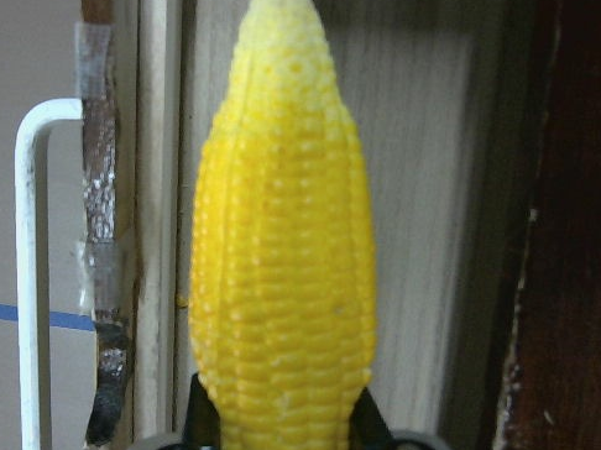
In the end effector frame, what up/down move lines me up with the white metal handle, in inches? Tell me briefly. Should be 3.1 inches up.
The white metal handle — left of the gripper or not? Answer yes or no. yes
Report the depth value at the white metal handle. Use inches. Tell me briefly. About 7.8 inches from the camera.
